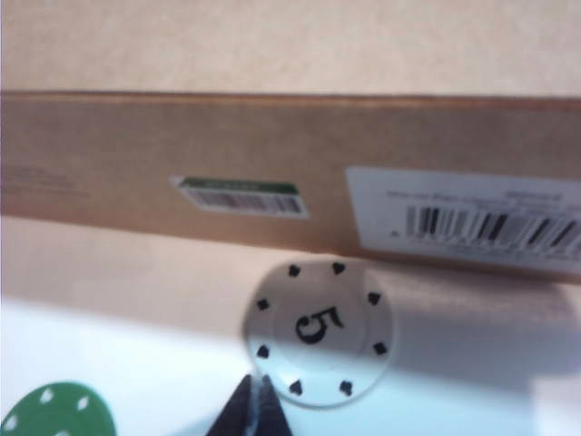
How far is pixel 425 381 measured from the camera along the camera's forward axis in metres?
0.10

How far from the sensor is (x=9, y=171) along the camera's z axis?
10.0cm

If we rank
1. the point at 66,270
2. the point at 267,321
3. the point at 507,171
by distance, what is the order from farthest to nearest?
the point at 66,270 → the point at 267,321 → the point at 507,171

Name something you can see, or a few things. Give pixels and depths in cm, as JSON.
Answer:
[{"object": "white chip", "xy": [318, 331], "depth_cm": 10.7}, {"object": "box", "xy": [272, 173], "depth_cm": 7.4}]

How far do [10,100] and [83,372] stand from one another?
8.2 centimetres

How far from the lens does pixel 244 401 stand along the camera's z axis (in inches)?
3.36

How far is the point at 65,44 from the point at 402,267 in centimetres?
8.8

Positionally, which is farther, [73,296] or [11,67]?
[73,296]

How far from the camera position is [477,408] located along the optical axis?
0.09 metres

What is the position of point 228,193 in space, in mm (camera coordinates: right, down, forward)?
(-14, -5, 87)

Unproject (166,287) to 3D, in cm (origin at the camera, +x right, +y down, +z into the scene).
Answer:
(-3.8, 2.1, 12.2)

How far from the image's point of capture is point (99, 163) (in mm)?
86

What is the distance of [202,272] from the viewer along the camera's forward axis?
0.12 metres

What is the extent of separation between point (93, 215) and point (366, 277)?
0.08m

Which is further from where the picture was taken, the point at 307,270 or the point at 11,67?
the point at 307,270

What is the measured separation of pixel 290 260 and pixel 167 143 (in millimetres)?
55

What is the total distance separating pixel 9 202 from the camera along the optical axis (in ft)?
0.41

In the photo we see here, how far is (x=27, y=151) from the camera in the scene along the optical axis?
86 millimetres
